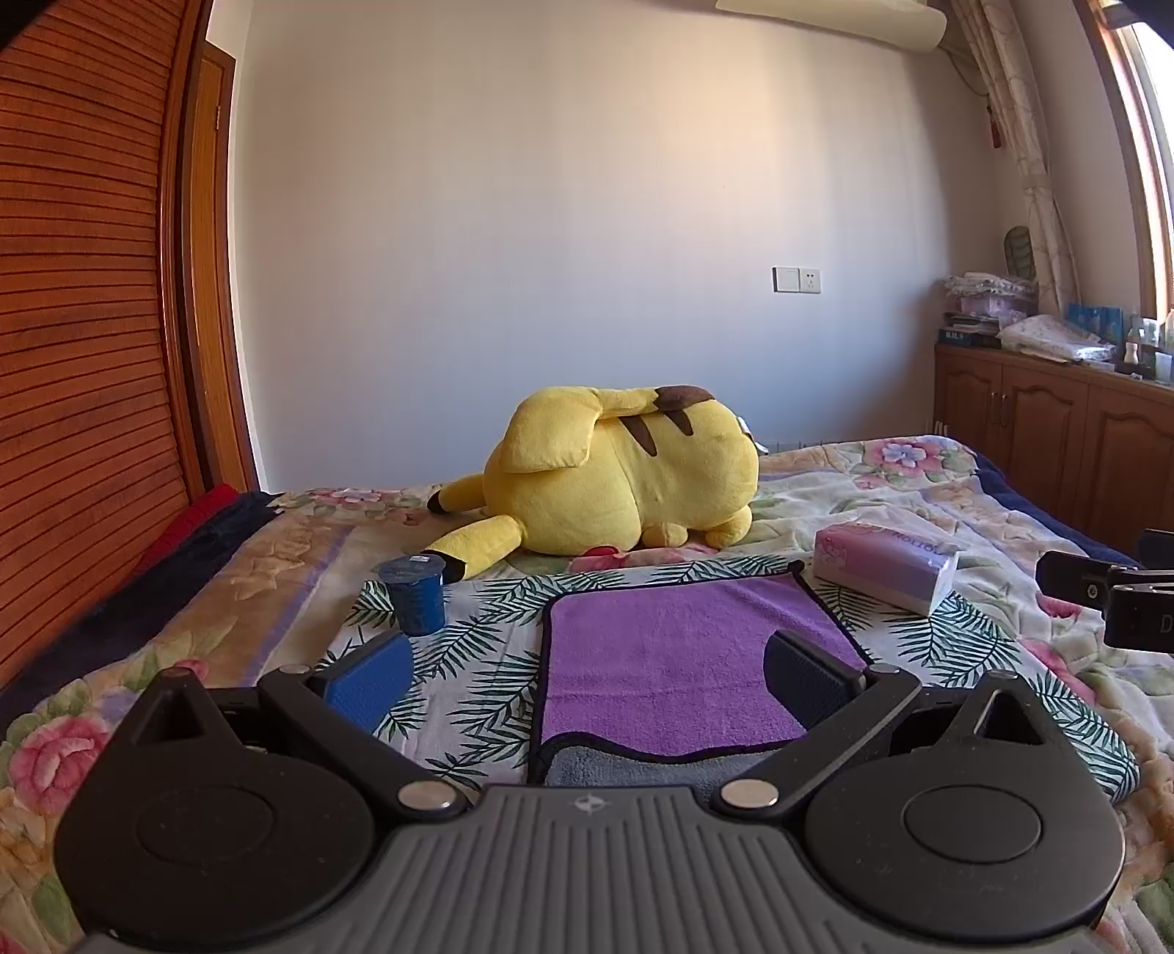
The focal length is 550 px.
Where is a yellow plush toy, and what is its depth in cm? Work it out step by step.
Pixel: (588, 468)
Edge pixels: (579, 388), (598, 546)
Size in the image = √((598 − 579)² + (546 − 388)²) = 159 px
True size ≈ 20.3 cm
Depth = focal length × true size ÷ size in the image = 550 × 20.3 ÷ 159 = 70.2 cm
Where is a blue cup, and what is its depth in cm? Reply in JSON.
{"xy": [409, 577], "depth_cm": 48.0}
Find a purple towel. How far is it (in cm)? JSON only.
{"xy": [658, 671], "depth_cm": 42.2}
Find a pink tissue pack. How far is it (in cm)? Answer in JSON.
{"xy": [907, 571], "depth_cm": 46.7}
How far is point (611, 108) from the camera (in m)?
1.337
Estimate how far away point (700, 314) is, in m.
1.560
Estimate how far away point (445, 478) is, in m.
1.703
